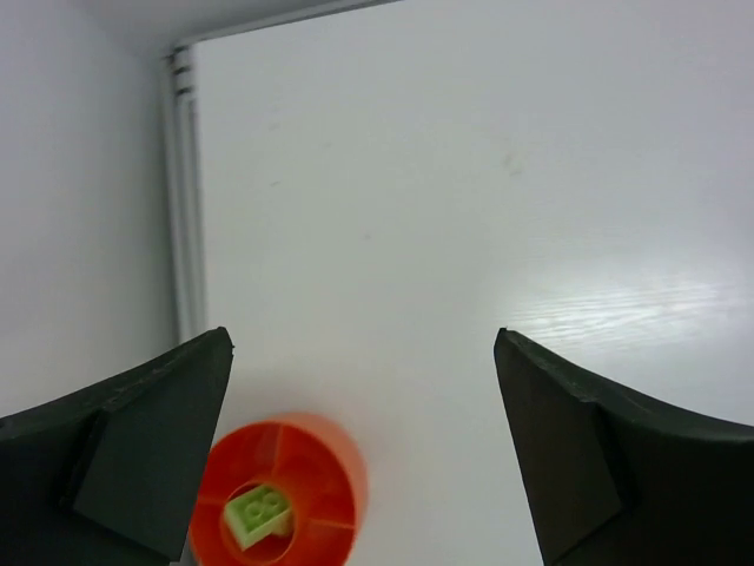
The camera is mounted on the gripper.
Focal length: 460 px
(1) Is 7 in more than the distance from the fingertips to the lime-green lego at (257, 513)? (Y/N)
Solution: N
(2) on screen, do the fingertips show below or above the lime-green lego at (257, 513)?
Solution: above
